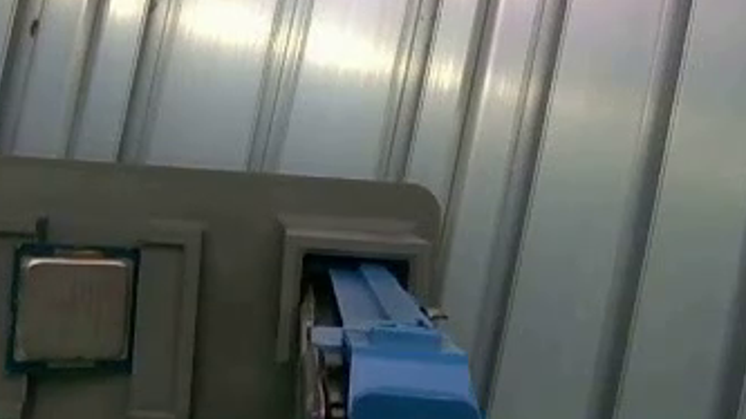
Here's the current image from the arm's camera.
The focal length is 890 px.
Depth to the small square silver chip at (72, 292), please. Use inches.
~10.1in
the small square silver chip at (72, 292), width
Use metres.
~0.031m
